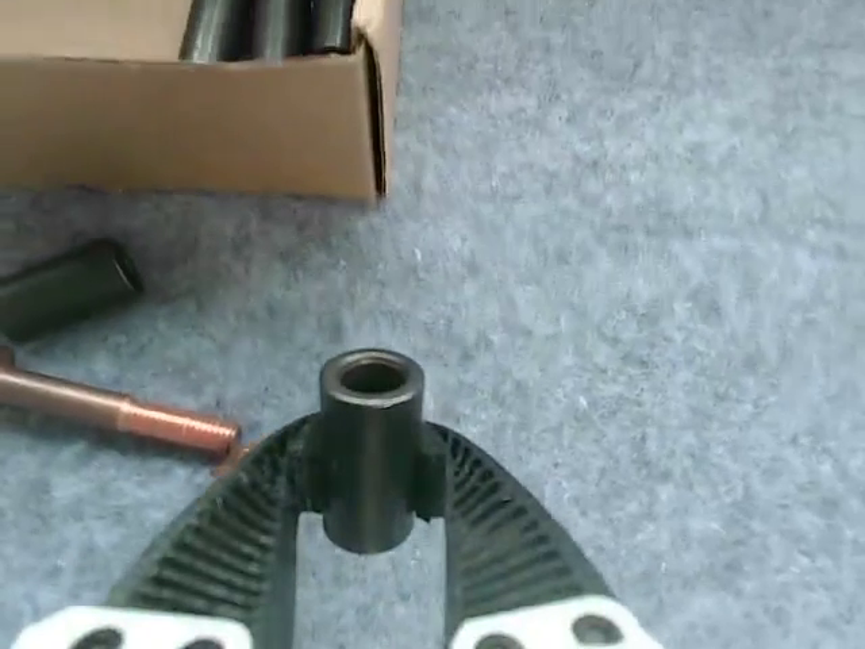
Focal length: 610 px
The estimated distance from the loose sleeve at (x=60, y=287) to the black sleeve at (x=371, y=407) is 4 inches.
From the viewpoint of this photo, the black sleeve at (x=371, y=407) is 4 inches away.
